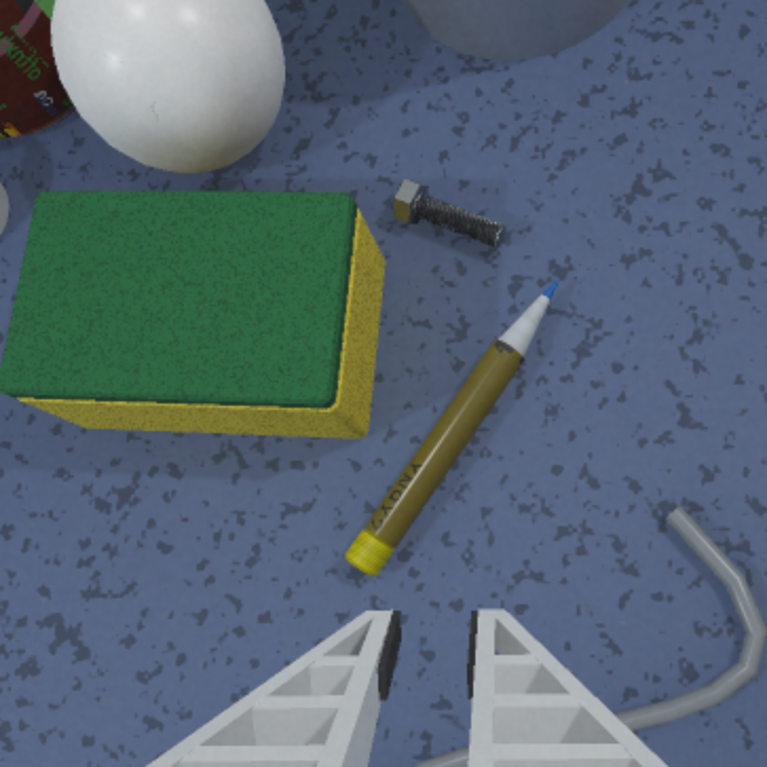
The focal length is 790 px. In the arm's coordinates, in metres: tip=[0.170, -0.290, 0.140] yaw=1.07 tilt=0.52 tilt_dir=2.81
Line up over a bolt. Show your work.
Bolt: at (444, 214)
Where the gripper would land: (504, 628)
Offset right in the image ~ -0.017 m
Offset up in the image ~ 0.130 m
Image right, in the arm's axes = (cos(yaw), sin(yaw)) = (cos(1.07), sin(1.07)) = (0.480, 0.877)
Image up, in the arm's axes = (-sin(yaw), cos(yaw)) = (-0.877, 0.480)
Move = offset right * image right + offset up * image up = -0.017 * (0.480, 0.877) + 0.130 * (-0.877, 0.480) = (-0.122, 0.047) m
New position = tip + move = (0.170, -0.290) + (-0.122, 0.047) = (0.048, -0.243) m
Length of the move = sqrt((-0.122)**2 + 0.047**2) = 0.131 m
Already lined up (within 0.02 m)? 0.131 >= 0.02, so no
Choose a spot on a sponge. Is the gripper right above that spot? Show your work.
Sponge: at (197, 313)
Where the gripper would land: (504, 628)
Offset right in the image ~ -0.081 m
Offset up in the image ~ 0.085 m
Image right, in the arm's axes = (cos(yaw), sin(yaw)) = (cos(1.07), sin(1.07)) = (0.480, 0.877)
Image up, in the arm's axes = (-sin(yaw), cos(yaw)) = (-0.877, 0.480)
Move = offset right * image right + offset up * image up = -0.081 * (0.480, 0.877) + 0.085 * (-0.877, 0.480) = (-0.113, -0.030) m
New position = tip + move = (0.170, -0.290) + (-0.113, -0.030) = (0.057, -0.320) m
Length of the move = sqrt((-0.113)**2 + (-0.030)**2) = 0.117 m
Lined up (within 0.02 m)? 0.117 >= 0.02, so no
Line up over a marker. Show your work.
Marker: at (446, 442)
Where the gripper would land: (504, 628)
Offset right in the image ~ -0.016 m
Offset up in the image ~ 0.054 m
Image right, in the arm's axes = (cos(yaw), sin(yaw)) = (cos(1.07), sin(1.07)) = (0.480, 0.877)
Image up, in the arm's axes = (-sin(yaw), cos(yaw)) = (-0.877, 0.480)
Move = offset right * image right + offset up * image up = -0.016 * (0.480, 0.877) + 0.054 * (-0.877, 0.480) = (-0.055, 0.012) m
New position = tip + move = (0.170, -0.290) + (-0.055, 0.012) = (0.115, -0.278) m
Length of the move = sqrt((-0.055)**2 + 0.012**2) = 0.056 m
Already lined up (within 0.02 m)? 0.056 >= 0.02, so no
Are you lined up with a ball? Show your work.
Ball: at (167, 55)
Where the gripper would land: (504, 628)
Offset right in the image ~ -0.087 m
Offset up in the image ~ 0.154 m
Image right, in the arm's axes = (cos(yaw), sin(yaw)) = (cos(1.07), sin(1.07)) = (0.480, 0.877)
Image up, in the arm's axes = (-sin(yaw), cos(yaw)) = (-0.877, 0.480)
Move = offset right * image right + offset up * image up = -0.087 * (0.480, 0.877) + 0.154 * (-0.877, 0.480) = (-0.177, -0.002) m
New position = tip + move = (0.170, -0.290) + (-0.177, -0.002) = (-0.007, -0.292) m
Length of the move = sqrt((-0.177)**2 + (-0.002)**2) = 0.177 m
Lined up (within 0.02 m)? 0.177 >= 0.02, so no
